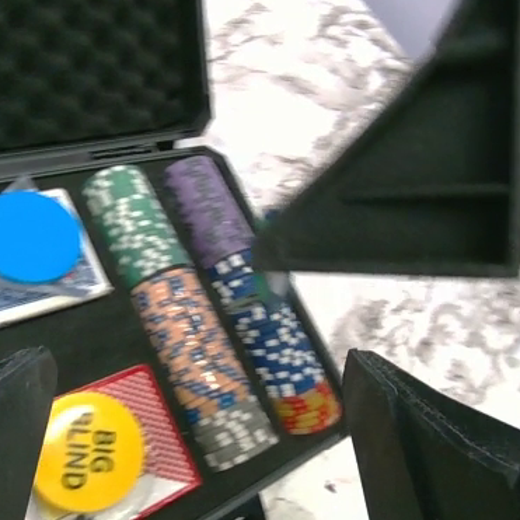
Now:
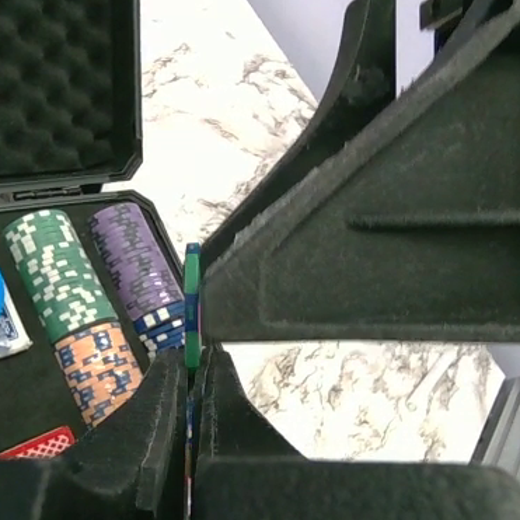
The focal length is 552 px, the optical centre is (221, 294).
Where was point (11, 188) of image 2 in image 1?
[89, 148]
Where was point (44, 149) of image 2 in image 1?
[118, 111]
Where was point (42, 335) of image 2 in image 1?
[120, 282]
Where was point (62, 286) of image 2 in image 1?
[137, 235]
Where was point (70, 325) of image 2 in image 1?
[145, 271]
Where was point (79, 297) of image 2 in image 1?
[153, 245]
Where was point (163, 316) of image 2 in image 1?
[236, 262]
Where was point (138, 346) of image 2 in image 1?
[211, 292]
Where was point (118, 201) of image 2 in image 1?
[190, 155]
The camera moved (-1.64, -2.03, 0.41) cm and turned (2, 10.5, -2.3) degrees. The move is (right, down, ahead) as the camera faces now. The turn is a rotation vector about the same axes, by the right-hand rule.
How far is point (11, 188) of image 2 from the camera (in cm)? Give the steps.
In image 1: (89, 148)
Lens distortion: small
Without the rotation = (89, 148) rotated by (-2, -10.5, 2.3) degrees = (-16, 152)
Parallax in y = 152 - 188 = -36 px
Pixels from centre = 152 - 294 = -142 px
Depth = (focal length · move down - pixels from centre · move ahead) / parallax = (552 · (-2.03) - (-142) · 0.41) / (-36) = (-1120.56 - (-58.22)) / (-36) = -1062.34 / (-36) = 29.5 cm
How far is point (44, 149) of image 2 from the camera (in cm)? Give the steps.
In image 1: (118, 111)
Lens distortion: small
Without the rotation = (118, 111) rotated by (-2, -10.5, 2.3) degrees = (18, 117)
Parallax in y = 117 - 149 = -32 px
Pixels from centre = 117 - 294 = -177 px
Depth = (focal length · move down - pixels from centre · move ahead) / parallax = (552 · (-2.03) - (-177) · 0.41) / (-32) = (-1120.56 - (-72.57)) / (-32) = -1047.99 / (-32) = 32.7 cm
